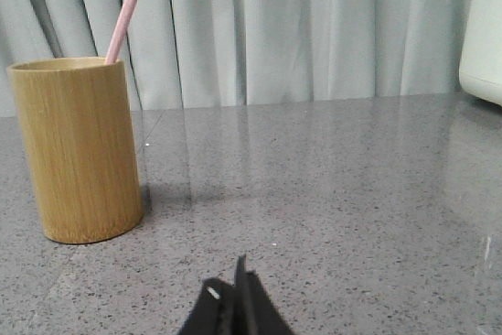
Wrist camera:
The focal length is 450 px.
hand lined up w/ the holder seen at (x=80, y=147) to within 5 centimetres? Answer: no
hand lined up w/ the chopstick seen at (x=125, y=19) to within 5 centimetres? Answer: no
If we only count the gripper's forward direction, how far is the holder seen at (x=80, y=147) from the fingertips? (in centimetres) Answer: 20.8 centimetres
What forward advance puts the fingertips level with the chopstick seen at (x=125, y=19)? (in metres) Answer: 0.234 metres
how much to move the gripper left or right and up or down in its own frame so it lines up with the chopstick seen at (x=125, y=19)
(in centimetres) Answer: left 7.2 centimetres and up 6.9 centimetres
